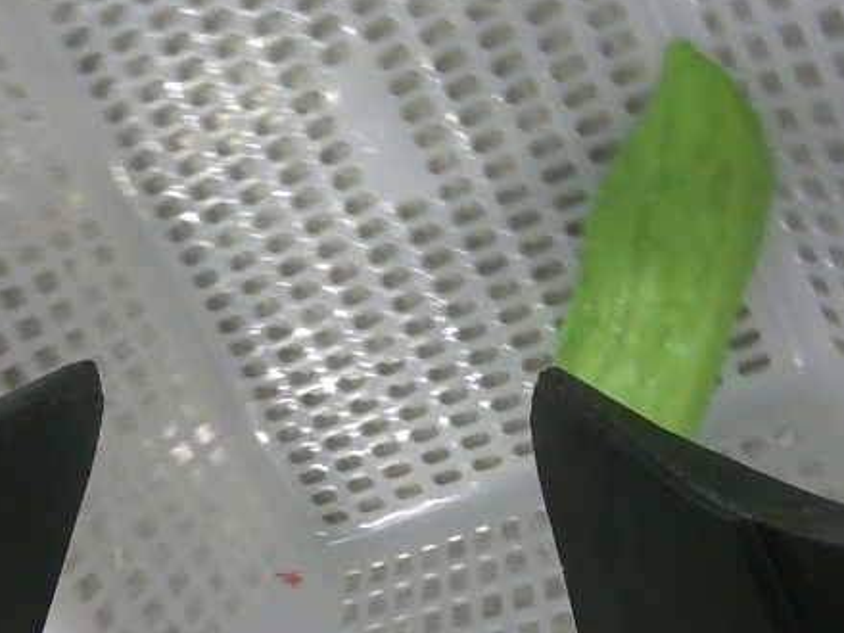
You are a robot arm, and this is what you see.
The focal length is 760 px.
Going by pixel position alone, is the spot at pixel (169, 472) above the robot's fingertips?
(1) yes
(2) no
2

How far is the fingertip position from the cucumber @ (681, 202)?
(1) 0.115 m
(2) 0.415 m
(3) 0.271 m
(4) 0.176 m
1

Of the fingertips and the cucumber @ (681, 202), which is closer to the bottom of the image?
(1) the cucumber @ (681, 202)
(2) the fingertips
2

